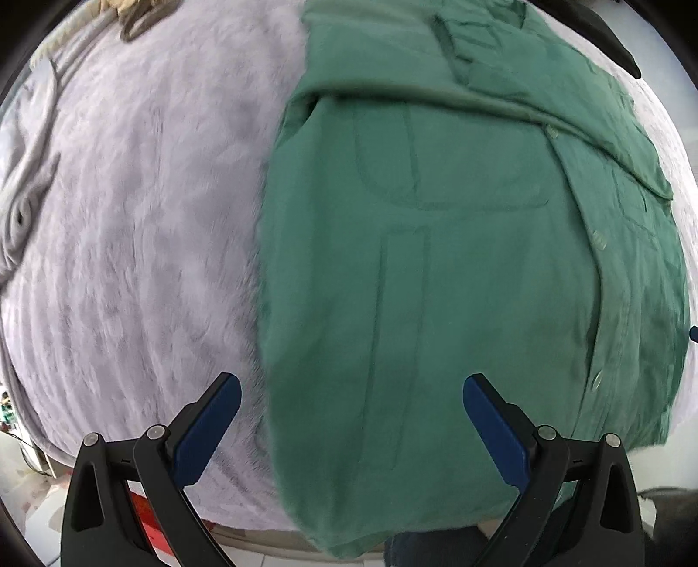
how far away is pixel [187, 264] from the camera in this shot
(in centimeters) about 12.9 centimetres
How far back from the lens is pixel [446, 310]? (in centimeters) about 11.9 centimetres
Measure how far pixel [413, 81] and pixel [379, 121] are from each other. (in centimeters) about 4.8 centimetres
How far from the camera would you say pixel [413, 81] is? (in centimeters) about 13.1 centimetres
